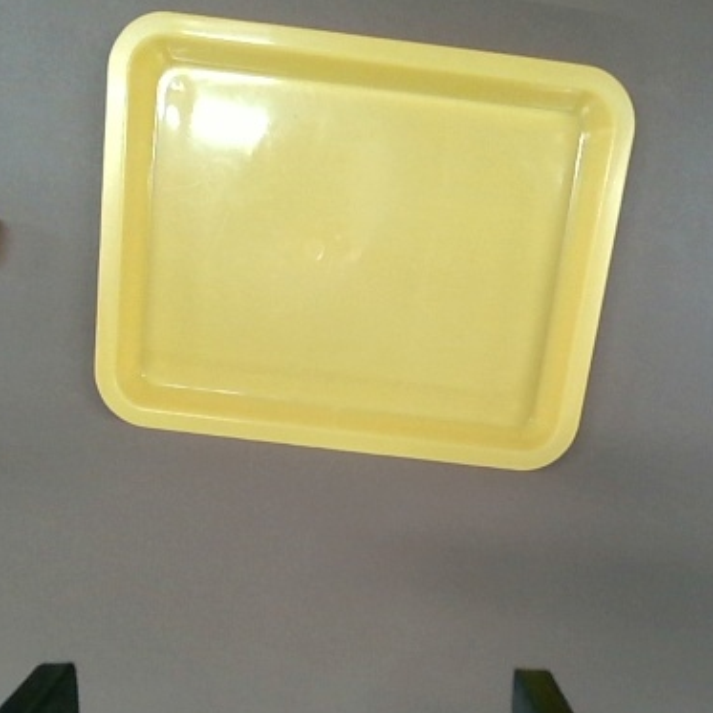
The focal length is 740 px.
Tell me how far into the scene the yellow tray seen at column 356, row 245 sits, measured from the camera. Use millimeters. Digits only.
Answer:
509
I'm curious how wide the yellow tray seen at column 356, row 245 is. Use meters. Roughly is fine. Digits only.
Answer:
0.33
